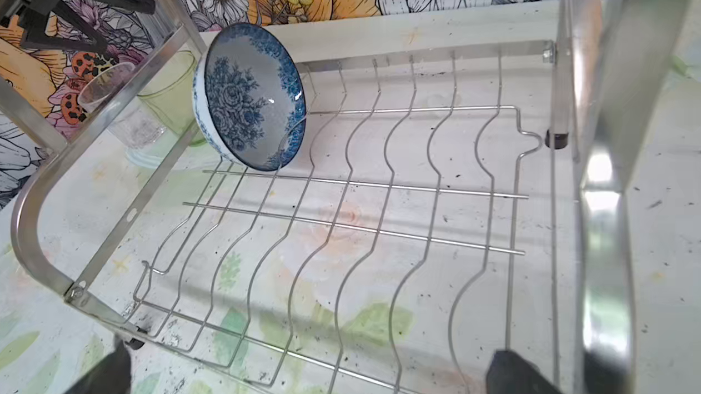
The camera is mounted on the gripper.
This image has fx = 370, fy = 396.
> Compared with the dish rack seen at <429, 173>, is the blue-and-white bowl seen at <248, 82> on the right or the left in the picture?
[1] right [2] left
[2]
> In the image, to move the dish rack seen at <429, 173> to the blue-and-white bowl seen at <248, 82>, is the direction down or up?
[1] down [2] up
[2]
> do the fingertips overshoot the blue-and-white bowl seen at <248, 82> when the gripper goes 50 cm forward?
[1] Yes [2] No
[1]
